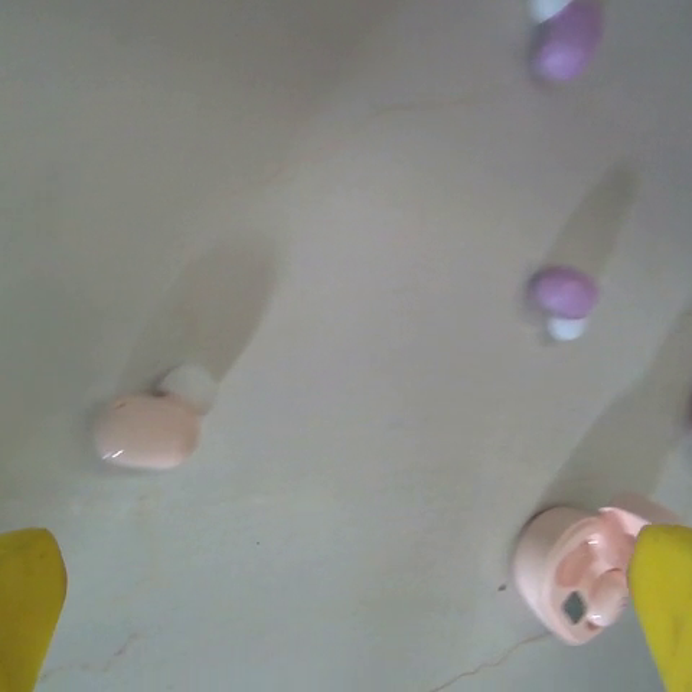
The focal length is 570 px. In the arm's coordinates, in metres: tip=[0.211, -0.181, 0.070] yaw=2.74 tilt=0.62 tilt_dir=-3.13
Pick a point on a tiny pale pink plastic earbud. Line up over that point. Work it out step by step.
Tiny pale pink plastic earbud: at (147, 431)
Spot straight below the gripper: (221, 451)
Error right in the image ≈ -0.017 m
Error up in the image ≈ 0.009 m
Image right, in the arm's axes = (cos(yaw), sin(yaw)) = (cos(2.74), sin(2.74)) = (-0.920, 0.391)
Image up, in the arm's axes = (-sin(yaw), cos(yaw)) = (-0.391, -0.920)
Move = error right · image right + error up · image up = -0.017 · (-0.920, 0.391) + 0.009 · (-0.391, -0.920) = (0.012, -0.015) m
Target = tip + move = (0.211, -0.181) + (0.012, -0.015) = (0.223, -0.196) m
Length of the move = √(0.012² + (-0.015)²) = 0.019 m
Lined up before moving (within 0.02 m)? 0.019 < 0.02, so yes
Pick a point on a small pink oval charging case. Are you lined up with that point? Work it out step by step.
Small pink oval charging case: at (573, 554)
Spot straight below the gripper: (221, 451)
Error right in the image ≈ 0.118 m
Error up in the image ≈ -0.060 m
Image right, in the arm's axes = (cos(yaw), sin(yaw)) = (cos(2.74), sin(2.74)) = (-0.920, 0.391)
Image up, in the arm's axes = (-sin(yaw), cos(yaw)) = (-0.391, -0.920)
Move = error right · image right + error up · image up = 0.118 · (-0.920, 0.391) + (-0.060) · (-0.391, -0.920) = (-0.085, 0.101) m
Target = tip + move = (0.211, -0.181) + (-0.085, 0.101) = (0.126, -0.080) m
Length of the move = √((-0.085)² + 0.101²) = 0.132 m
Lined up (within 0.02 m)? 0.132 ≥ 0.02, so no
